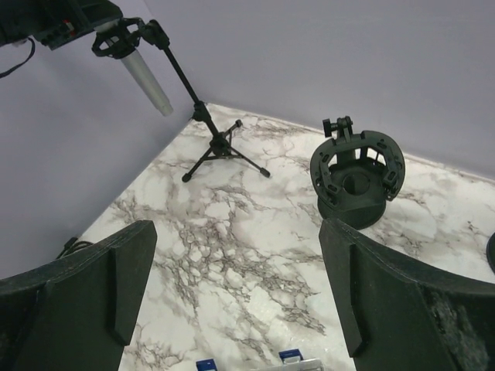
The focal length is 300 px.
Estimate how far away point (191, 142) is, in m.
0.755
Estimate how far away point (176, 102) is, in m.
0.816
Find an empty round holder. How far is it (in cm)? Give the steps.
Location: (352, 207)
Edge pixels: (311, 160), (400, 188)
Size in pixels = sqrt((400 - 311)**2 + (188 - 160)**2) = 93 px
Real size ~ 10.5 cm
Distance from the camera = focal length * real size / size in pixels = 300 * 10.5 / 93 = 33.9 cm
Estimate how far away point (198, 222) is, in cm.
59.9
